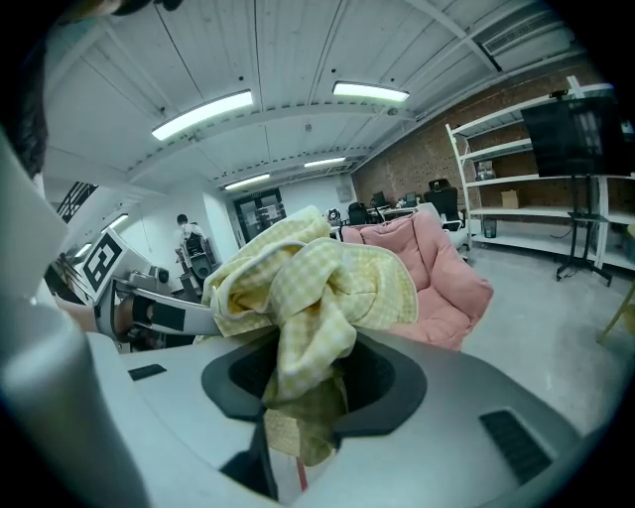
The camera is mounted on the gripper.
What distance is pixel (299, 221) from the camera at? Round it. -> Around 0.13 meters.
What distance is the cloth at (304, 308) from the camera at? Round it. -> Around 0.09 meters.
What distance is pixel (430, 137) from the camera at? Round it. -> Around 2.31 meters.
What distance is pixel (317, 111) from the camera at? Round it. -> Around 1.99 meters.
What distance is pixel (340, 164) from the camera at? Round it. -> Around 4.81 meters.
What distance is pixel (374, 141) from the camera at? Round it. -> Around 3.84 meters.
